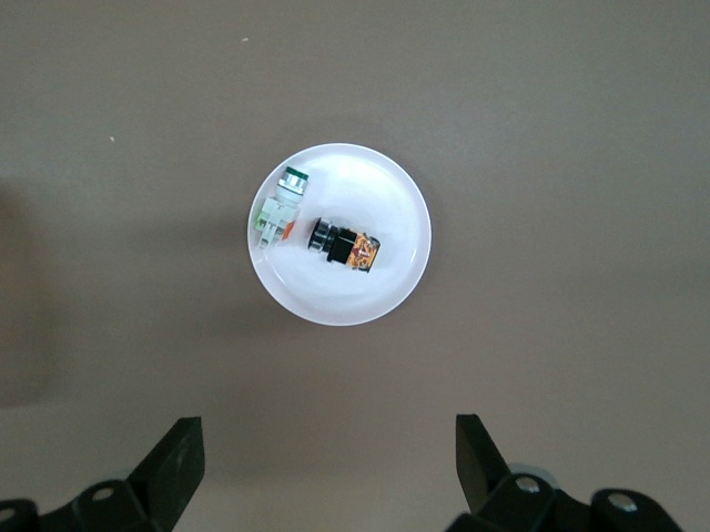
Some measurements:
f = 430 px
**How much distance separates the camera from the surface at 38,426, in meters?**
0.495 m

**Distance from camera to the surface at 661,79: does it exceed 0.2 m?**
yes

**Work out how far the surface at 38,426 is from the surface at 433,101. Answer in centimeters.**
57.0 cm

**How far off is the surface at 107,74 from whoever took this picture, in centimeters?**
42.0 cm

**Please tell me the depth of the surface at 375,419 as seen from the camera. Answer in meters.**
0.488 m

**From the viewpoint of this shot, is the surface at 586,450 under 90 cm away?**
yes

